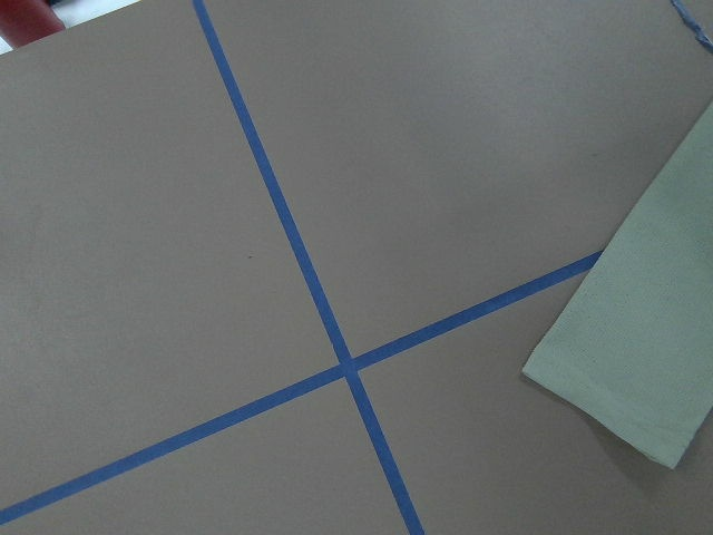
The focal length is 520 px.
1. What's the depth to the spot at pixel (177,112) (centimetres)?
Depth: 45.9 cm.
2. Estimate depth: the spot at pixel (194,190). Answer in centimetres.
43.8 cm.
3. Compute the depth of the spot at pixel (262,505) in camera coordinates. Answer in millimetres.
I'd estimate 369 mm.
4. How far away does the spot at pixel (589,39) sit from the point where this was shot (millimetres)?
Somewhere near 460 mm.
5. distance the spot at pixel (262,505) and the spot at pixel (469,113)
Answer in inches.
Somewhere around 13.9 in.
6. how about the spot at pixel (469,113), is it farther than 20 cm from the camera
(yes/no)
Yes.
